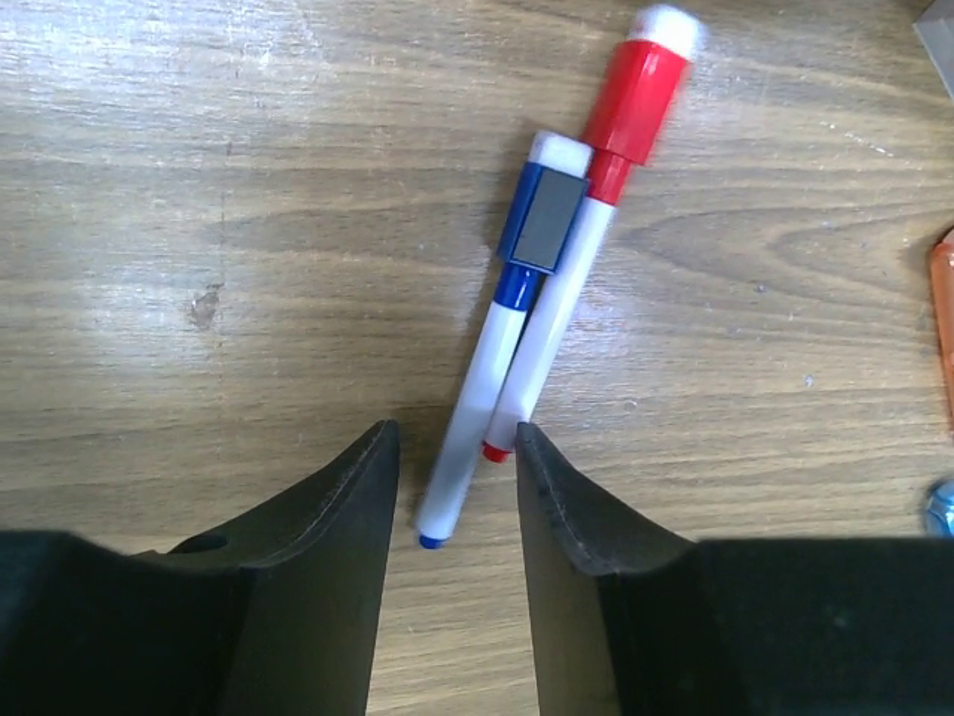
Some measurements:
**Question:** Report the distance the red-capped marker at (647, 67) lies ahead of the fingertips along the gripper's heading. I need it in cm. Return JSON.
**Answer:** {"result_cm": 4.6}

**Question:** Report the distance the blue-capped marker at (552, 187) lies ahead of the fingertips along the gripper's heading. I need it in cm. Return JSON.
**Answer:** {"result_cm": 3.1}

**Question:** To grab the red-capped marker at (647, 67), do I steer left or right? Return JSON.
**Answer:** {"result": "right"}

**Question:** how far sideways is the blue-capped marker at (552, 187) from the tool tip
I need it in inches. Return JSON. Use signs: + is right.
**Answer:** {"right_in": 0.9}

